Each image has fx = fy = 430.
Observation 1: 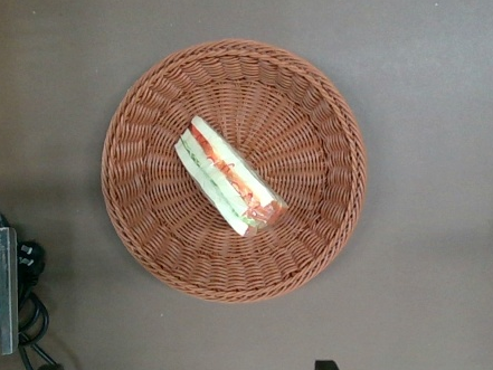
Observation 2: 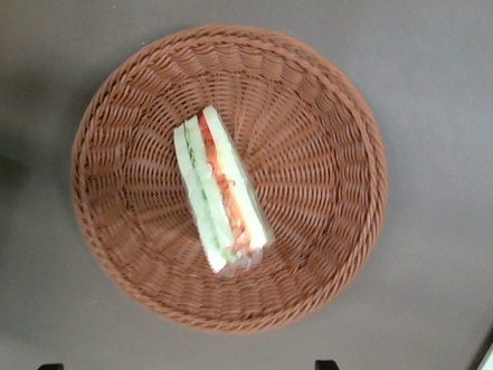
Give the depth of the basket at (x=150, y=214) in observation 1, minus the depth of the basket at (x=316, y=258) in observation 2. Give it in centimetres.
7.9
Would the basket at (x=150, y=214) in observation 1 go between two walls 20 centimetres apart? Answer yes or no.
No.
